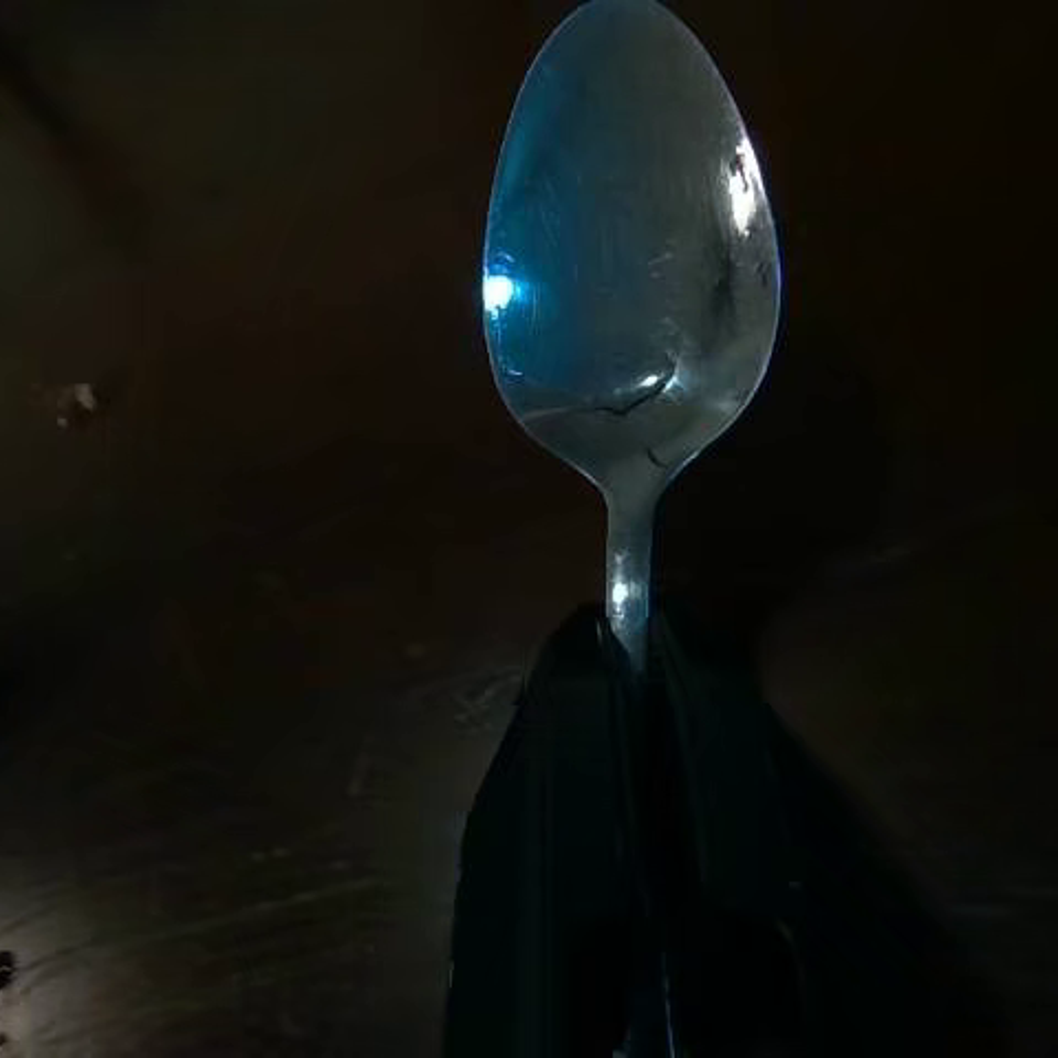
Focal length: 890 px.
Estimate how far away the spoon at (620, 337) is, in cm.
11.8
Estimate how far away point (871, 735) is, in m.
0.103
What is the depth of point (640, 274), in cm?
11.4
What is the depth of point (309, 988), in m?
0.113
